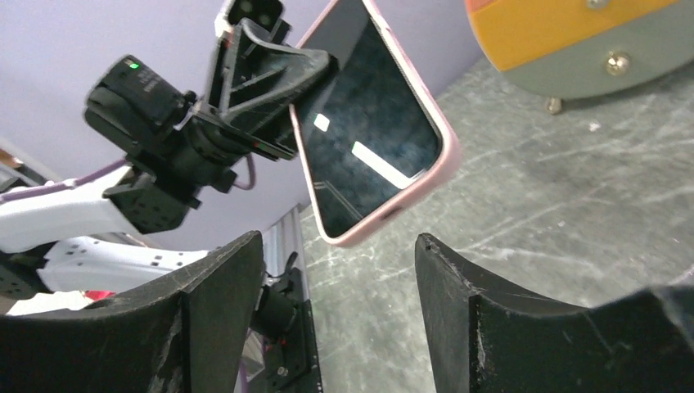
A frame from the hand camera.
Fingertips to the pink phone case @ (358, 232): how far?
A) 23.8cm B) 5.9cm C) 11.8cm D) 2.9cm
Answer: D
